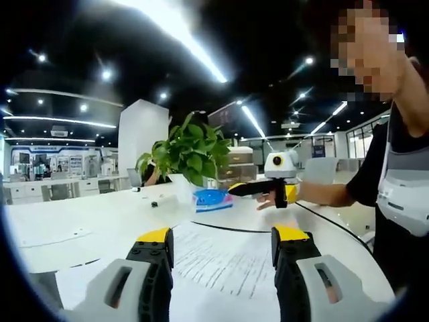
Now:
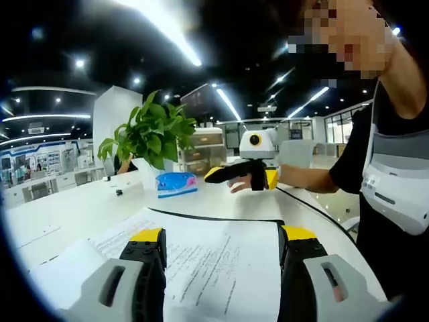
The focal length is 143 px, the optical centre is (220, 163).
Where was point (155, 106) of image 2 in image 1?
[194, 127]
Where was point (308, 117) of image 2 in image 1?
[330, 133]
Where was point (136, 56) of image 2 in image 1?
[162, 72]
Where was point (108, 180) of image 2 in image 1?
[137, 190]
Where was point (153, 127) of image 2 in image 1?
[194, 147]
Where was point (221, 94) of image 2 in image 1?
[246, 111]
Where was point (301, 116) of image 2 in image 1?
[324, 131]
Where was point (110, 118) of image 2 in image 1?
[137, 130]
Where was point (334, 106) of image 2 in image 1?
[355, 119]
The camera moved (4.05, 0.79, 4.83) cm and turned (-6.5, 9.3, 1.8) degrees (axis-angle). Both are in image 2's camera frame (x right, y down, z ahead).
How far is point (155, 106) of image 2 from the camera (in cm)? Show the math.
Match in image 1: (194, 127)
Lens distortion: too large to triangulate
Depth ≈ 44.8 cm
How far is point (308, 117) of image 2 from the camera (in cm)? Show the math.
Match in image 1: (330, 133)
Lens distortion: too large to triangulate
Depth ≈ 531.4 cm
